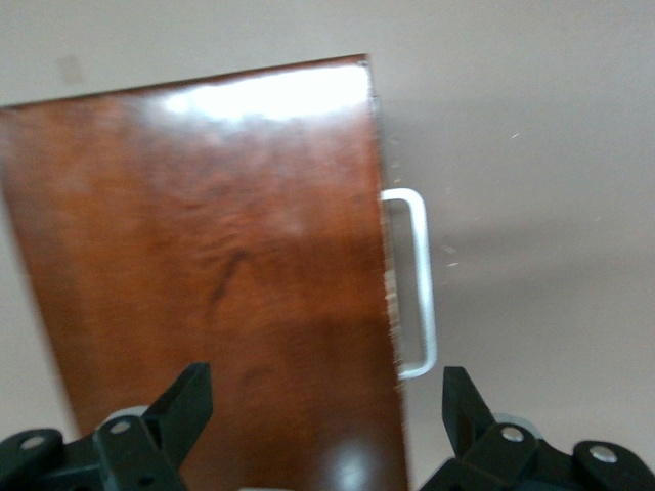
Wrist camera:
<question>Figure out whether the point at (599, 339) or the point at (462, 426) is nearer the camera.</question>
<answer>point at (462, 426)</answer>
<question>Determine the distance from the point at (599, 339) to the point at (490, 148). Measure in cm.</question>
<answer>28</answer>
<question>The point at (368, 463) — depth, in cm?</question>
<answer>31</answer>
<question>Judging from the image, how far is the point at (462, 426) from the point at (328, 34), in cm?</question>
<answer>43</answer>
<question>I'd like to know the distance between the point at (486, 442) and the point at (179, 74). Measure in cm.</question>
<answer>48</answer>
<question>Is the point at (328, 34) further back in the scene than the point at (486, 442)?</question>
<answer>yes</answer>
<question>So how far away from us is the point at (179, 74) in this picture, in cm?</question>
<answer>45</answer>
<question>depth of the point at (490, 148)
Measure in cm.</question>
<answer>46</answer>
